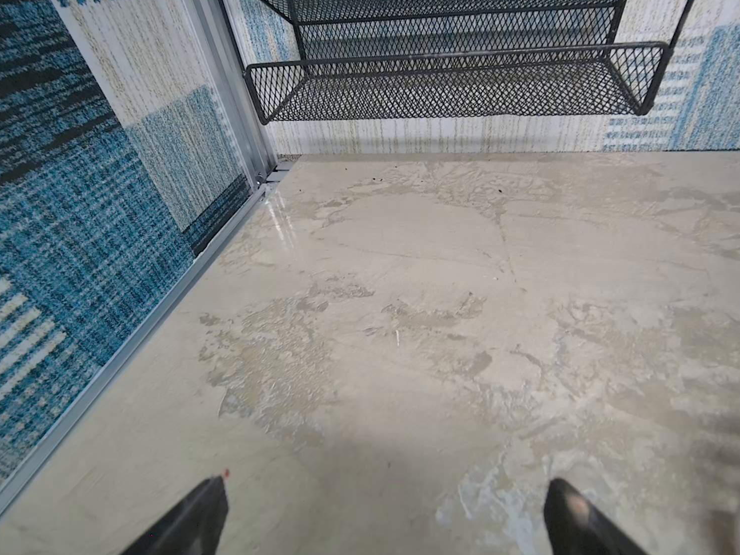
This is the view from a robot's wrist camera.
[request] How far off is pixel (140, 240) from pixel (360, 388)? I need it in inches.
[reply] 10.8in
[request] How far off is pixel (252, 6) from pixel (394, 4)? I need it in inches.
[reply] 6.2in
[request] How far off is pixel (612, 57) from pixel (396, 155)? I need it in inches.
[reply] 9.2in
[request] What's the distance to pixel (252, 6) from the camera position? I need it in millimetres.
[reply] 365mm
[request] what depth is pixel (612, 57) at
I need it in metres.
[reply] 0.287m
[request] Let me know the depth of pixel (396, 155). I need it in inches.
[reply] 16.6in
